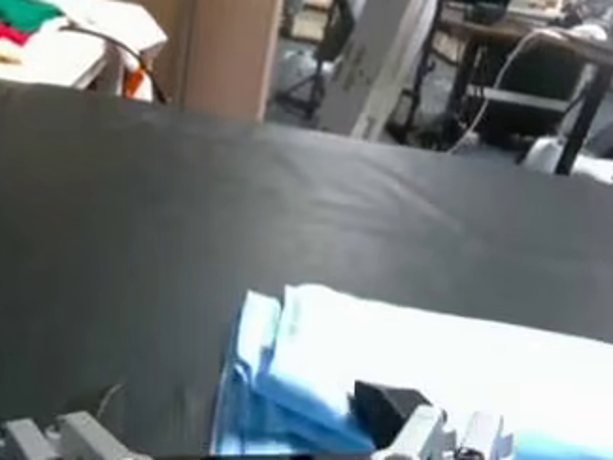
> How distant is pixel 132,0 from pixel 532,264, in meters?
approximately 1.570 meters
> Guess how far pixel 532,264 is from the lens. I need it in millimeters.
approximately 414 millimeters
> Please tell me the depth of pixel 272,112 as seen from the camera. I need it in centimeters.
approximately 352.9 centimeters
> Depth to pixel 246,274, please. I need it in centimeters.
approximately 32.7 centimeters
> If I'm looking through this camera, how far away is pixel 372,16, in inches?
approximately 108.8 inches
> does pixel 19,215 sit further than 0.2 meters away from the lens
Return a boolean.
true
